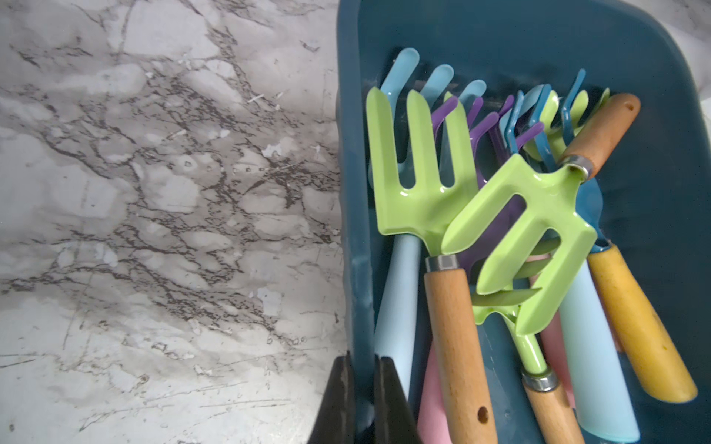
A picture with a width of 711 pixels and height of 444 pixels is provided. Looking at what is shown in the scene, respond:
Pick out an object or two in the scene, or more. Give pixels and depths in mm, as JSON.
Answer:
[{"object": "green fork", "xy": [428, 175], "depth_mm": 142}, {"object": "lime-green hand rake", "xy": [535, 230], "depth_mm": 140}]

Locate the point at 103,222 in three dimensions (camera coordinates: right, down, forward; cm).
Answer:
(-13.9, -0.2, 13.5)

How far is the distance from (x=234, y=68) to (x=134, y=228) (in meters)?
0.109

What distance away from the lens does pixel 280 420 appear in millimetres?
146

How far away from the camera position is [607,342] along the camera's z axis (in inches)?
5.50

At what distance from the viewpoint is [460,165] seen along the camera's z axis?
14.7 centimetres

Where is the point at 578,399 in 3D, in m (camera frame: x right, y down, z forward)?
(0.125, 0.092, 0.141)

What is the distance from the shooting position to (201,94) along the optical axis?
0.508ft

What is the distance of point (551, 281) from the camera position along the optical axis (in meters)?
0.134

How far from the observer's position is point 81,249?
13.1 cm

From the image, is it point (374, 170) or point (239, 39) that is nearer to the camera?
point (374, 170)

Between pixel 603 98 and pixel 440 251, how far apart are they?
0.165 meters

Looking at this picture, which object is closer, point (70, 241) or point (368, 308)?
point (368, 308)

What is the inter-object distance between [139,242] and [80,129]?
0.218 ft

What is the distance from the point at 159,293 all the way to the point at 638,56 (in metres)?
0.319

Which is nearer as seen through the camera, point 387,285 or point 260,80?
point 387,285

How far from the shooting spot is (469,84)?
0.170 m

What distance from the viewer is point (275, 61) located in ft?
0.554
